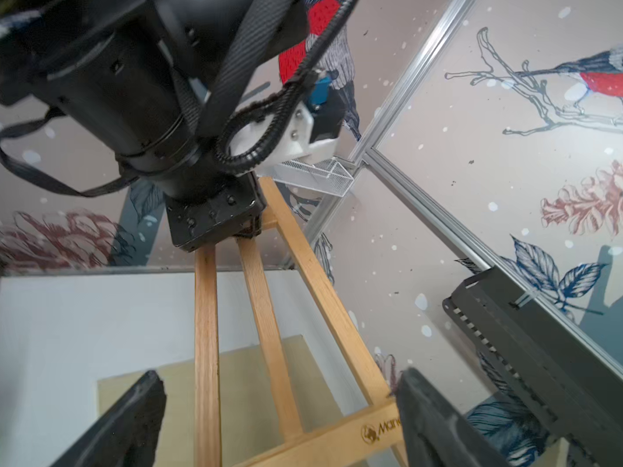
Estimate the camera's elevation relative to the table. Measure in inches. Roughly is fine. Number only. 21
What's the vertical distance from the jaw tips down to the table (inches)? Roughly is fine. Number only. 18
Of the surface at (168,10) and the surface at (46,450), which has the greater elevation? surface at (168,10)
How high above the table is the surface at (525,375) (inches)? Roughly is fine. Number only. 14
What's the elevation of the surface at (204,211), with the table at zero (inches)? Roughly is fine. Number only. 17
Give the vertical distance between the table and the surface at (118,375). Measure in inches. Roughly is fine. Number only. 0
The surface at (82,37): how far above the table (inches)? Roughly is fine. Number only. 20
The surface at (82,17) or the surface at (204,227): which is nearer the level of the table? surface at (204,227)
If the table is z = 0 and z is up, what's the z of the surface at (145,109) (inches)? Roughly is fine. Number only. 19
